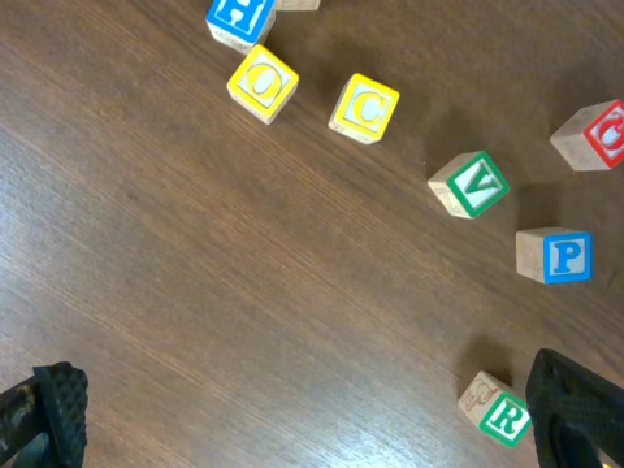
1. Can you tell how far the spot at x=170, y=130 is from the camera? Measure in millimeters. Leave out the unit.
266
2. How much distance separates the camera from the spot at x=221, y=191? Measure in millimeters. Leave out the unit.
273
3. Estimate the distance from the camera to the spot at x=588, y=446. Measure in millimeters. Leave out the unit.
75
